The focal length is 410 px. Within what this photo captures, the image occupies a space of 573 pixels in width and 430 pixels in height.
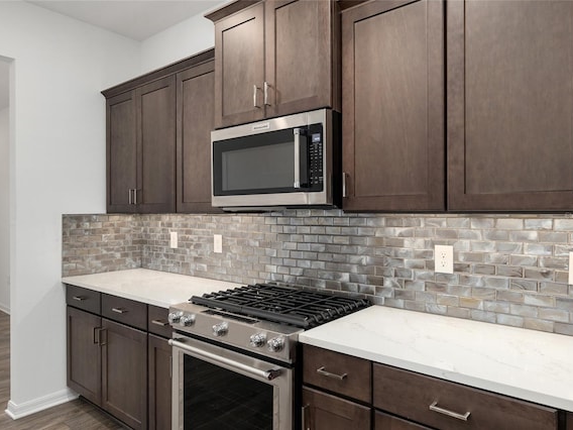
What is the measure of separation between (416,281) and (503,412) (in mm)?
815

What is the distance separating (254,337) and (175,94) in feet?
5.82

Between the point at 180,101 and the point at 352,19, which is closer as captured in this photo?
the point at 352,19

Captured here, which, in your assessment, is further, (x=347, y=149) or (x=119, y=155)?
(x=119, y=155)

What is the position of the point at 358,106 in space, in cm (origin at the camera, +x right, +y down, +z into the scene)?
(32, -48, 181)

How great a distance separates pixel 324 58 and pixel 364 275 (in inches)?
42.7

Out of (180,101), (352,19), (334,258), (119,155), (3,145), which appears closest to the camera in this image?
(352,19)

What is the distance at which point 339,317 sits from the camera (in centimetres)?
184

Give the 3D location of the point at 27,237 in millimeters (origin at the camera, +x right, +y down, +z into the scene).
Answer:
(-1832, 161, 2837)

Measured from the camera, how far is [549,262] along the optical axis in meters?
1.61

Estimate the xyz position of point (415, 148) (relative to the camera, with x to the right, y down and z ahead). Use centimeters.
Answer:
(52, -27, 165)

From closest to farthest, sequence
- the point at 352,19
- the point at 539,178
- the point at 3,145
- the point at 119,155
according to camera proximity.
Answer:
the point at 539,178 < the point at 352,19 < the point at 119,155 < the point at 3,145

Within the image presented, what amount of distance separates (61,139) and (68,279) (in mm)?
1046

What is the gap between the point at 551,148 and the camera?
135cm

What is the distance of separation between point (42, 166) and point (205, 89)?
140 centimetres

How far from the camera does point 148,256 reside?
344 cm

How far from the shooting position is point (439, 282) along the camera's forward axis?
1882 mm

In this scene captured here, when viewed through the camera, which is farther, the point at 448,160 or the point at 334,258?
the point at 334,258

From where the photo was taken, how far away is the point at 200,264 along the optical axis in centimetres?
300

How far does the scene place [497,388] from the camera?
1173 millimetres

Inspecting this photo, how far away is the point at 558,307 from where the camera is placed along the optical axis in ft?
5.23

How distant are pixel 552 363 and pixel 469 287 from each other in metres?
0.52

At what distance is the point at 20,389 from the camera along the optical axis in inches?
110
